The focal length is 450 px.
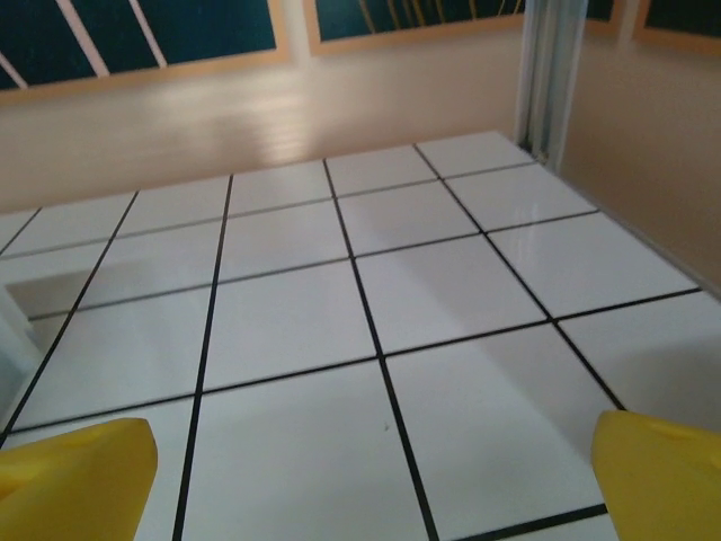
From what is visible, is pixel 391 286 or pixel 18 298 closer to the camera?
pixel 391 286

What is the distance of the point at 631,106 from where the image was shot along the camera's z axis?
37.5 cm

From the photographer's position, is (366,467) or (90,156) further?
(90,156)

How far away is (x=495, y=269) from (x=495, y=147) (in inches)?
8.46

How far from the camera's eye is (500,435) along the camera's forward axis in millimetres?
199

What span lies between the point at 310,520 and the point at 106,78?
0.431 meters

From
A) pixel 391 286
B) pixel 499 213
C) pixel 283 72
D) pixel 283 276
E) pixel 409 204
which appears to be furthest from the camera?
pixel 283 72

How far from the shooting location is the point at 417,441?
0.661 ft

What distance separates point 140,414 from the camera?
0.230 metres

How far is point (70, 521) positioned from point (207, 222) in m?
0.348

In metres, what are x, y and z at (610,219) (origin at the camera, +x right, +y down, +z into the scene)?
(0.188, -0.042, 0.332)

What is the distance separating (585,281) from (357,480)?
0.613 feet

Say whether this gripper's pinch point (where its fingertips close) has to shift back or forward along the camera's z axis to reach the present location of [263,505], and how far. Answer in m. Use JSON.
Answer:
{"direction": "forward", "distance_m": 0.092}

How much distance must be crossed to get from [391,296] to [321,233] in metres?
0.100

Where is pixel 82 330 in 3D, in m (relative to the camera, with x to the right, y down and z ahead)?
(-0.182, 0.037, 0.290)

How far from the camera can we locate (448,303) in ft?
0.900

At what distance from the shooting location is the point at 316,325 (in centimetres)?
27.1

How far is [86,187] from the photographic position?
46.7 cm

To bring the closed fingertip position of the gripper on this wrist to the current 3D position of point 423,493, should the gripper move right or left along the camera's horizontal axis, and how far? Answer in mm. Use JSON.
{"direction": "right", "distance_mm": 24}

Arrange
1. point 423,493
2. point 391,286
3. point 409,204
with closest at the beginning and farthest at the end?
point 423,493
point 391,286
point 409,204

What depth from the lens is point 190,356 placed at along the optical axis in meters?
0.261

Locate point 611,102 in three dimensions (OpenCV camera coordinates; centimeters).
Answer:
(22.7, -15.7, 39.9)

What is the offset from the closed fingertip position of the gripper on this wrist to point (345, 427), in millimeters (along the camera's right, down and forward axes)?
(-9, 38, 118)

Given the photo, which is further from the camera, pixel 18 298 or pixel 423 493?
pixel 18 298

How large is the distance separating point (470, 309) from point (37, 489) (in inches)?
9.19

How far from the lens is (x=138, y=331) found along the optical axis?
28.4 centimetres

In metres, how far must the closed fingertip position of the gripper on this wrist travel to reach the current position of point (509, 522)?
0.112
